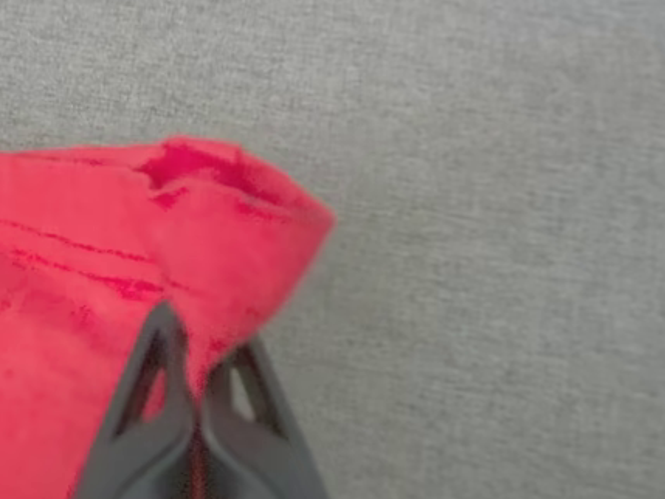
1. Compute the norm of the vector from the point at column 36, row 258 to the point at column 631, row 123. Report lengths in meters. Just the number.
0.188
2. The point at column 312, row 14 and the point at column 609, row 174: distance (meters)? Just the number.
0.105
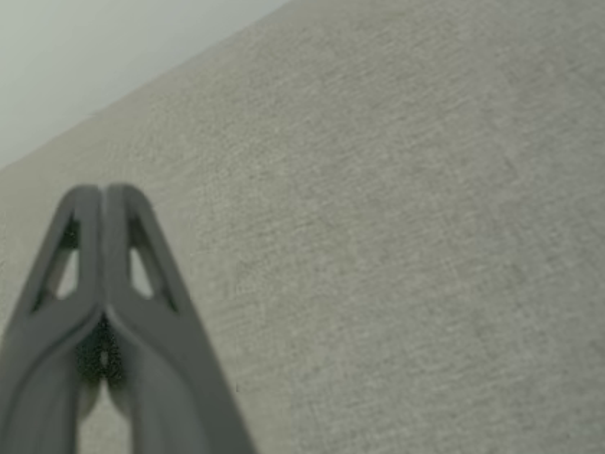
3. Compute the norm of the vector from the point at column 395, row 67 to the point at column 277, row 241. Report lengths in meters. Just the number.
0.106
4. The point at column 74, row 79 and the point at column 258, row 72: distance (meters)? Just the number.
0.306
